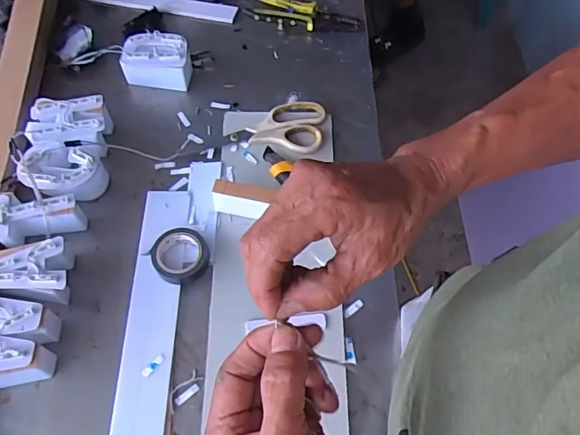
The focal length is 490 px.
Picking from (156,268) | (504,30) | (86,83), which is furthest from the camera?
(504,30)

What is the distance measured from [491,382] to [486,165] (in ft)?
0.43

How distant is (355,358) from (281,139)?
10.90 inches

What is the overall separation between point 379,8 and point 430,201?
1.54 metres

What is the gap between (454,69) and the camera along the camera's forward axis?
1771 mm

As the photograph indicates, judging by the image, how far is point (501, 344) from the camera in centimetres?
27.2

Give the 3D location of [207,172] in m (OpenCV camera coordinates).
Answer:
(-0.100, -0.055, 0.601)

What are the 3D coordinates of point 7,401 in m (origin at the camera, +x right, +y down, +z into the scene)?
(-0.273, 0.177, 0.478)

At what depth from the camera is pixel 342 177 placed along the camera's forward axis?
267mm

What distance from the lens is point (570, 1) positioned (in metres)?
1.72

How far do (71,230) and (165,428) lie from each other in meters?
0.24

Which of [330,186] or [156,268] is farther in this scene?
[156,268]

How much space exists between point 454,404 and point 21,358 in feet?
1.24

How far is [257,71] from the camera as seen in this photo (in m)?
0.68

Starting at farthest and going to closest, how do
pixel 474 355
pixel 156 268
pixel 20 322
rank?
1. pixel 156 268
2. pixel 20 322
3. pixel 474 355

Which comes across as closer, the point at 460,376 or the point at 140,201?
the point at 460,376

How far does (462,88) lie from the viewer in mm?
1769

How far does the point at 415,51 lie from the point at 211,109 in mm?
1286

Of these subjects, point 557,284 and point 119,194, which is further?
point 119,194

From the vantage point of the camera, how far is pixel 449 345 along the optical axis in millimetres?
307

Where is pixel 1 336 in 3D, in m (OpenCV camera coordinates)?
(-0.268, 0.111, 0.459)

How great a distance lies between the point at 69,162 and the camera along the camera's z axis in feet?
1.86

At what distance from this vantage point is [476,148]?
12.13 inches
